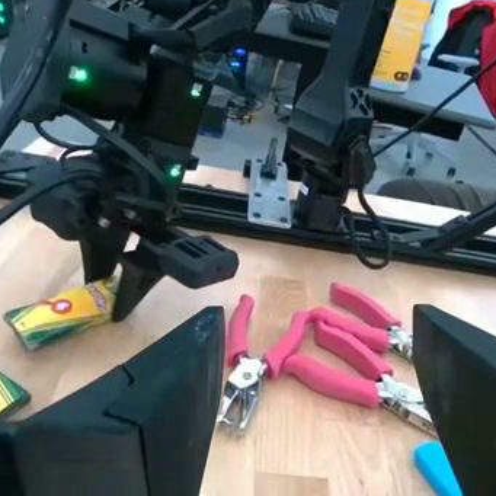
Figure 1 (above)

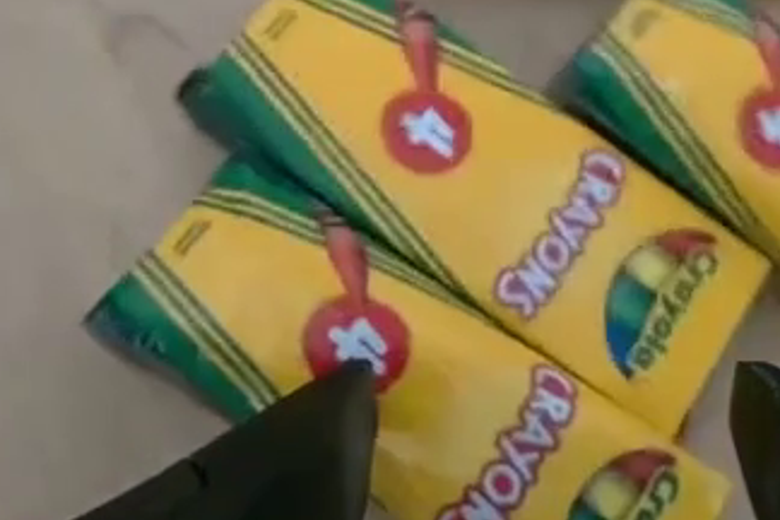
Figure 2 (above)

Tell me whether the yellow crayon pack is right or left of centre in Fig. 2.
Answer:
right
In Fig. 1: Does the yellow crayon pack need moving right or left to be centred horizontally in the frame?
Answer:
right
